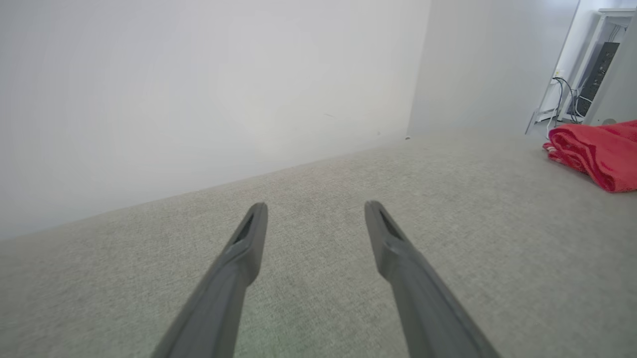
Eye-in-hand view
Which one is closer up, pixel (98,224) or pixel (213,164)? Pixel (98,224).
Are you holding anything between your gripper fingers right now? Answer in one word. No
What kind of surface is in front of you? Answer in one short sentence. It is a plain, finely speckled greyish-beige surface next to a white wall.
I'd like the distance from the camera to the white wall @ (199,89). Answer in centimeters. 37.1 cm.
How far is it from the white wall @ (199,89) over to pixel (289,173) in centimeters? 20.1 cm.
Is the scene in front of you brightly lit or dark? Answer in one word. Bright
